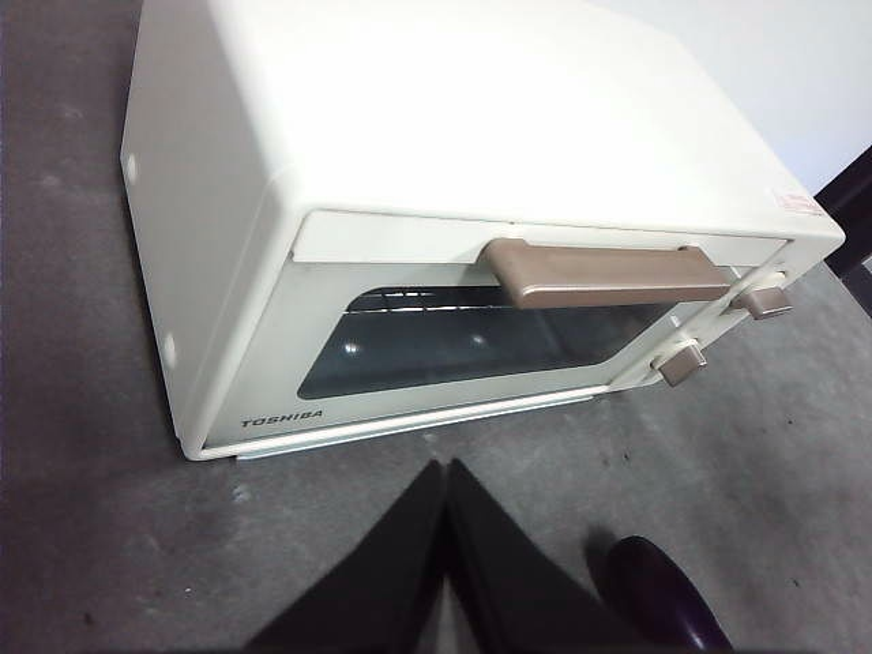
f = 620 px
How far is it, along the gripper's heading, from the fingertips to the oven @ 463,205?
a: 4.3 inches
b: 1.9 inches
-> a
To line the tool tip up with the oven @ 463,205, do you move up or down in the image?
a: down
b: up
-> b
For alignment with the oven @ 463,205, what lateral step should the arm take in inches?
-> 0.2 inches to the right
